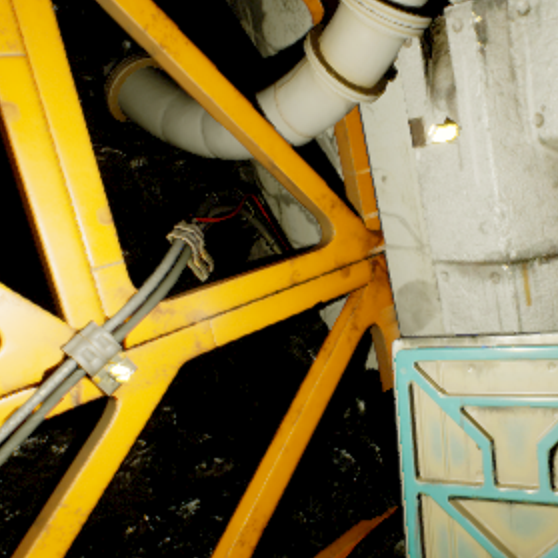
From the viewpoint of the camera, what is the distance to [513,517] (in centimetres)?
380

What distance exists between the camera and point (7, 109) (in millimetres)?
3623

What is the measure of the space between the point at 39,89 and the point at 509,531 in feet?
12.3

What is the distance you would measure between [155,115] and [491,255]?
3014 millimetres

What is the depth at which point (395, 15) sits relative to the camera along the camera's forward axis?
146 inches

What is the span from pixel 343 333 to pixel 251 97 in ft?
6.27

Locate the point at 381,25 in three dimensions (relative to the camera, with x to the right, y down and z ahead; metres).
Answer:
(0.63, -1.51, 3.76)

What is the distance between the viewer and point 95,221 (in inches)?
153

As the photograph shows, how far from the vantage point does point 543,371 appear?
3.65 meters

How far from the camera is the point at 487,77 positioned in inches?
143

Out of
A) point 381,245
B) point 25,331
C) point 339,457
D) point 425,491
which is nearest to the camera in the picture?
point 25,331

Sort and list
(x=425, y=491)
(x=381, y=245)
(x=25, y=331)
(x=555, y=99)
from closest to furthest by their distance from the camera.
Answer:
(x=555, y=99) < (x=25, y=331) < (x=425, y=491) < (x=381, y=245)

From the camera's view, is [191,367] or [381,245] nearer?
[381,245]

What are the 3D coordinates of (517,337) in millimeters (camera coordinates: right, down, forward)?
(1480, 360, 3763)

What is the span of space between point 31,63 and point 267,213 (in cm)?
310

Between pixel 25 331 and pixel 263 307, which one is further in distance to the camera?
pixel 263 307

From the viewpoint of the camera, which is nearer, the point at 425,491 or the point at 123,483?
the point at 425,491

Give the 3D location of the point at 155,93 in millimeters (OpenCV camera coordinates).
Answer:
(-958, -1516, 5463)

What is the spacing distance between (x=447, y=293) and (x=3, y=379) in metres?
2.71

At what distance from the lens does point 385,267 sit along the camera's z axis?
528 cm

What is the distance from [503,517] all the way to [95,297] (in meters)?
2.80

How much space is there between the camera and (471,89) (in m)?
3.70

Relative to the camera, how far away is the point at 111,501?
17.9ft
